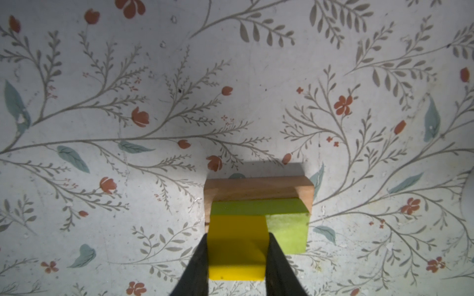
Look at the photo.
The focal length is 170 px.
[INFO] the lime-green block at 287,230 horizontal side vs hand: right
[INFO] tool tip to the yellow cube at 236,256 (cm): 1.1
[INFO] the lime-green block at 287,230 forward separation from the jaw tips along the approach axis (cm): 0.8
